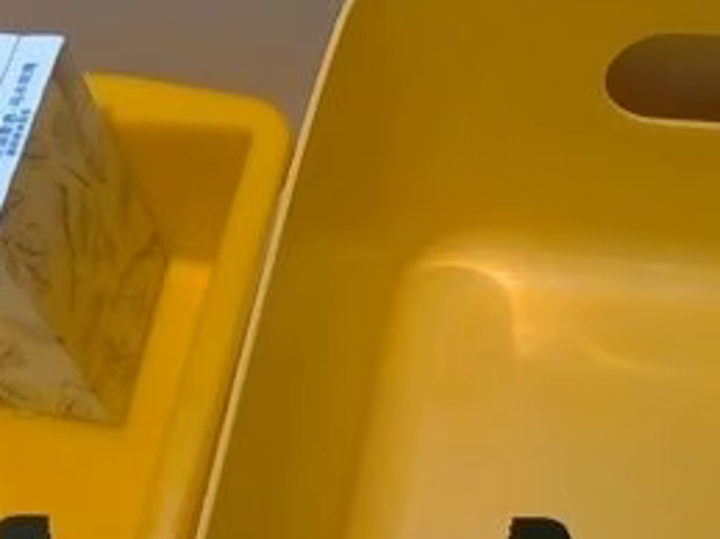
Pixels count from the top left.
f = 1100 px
Query: Measured from the camera, is the point at (x=34, y=12) farther than the point at (x=257, y=226)? Reply YES or NO.
Result: YES.
Query: If you measured straight from the point at (x=257, y=226) to the point at (x=612, y=109) with a ruler, what would you get? Measure in cm. Just the number.
Result: 9.7
Query: Range to the point at (x=79, y=465)? Measure in cm. Just the number.
Result: 31.1
Query: Looking at this photo, what's the depth of the point at (x=612, y=109)? Measure in cm. Just the number.
Result: 29.4
Query: Depth reading at the point at (x=699, y=156)? Measure in cm. Just the number.
Result: 30.3
Query: How far from the point at (x=79, y=465) is the point at (x=34, y=12)? Measure in cm. Just the number.
Result: 13.7
Query: Give an estimate of the distance between the point at (x=587, y=206) and the point at (x=435, y=532). Measure in cm. Just the number.
Result: 10.3
Query: What's the camera depth reading for the point at (x=435, y=532)? Measure in cm. Just the number.
Result: 30.0
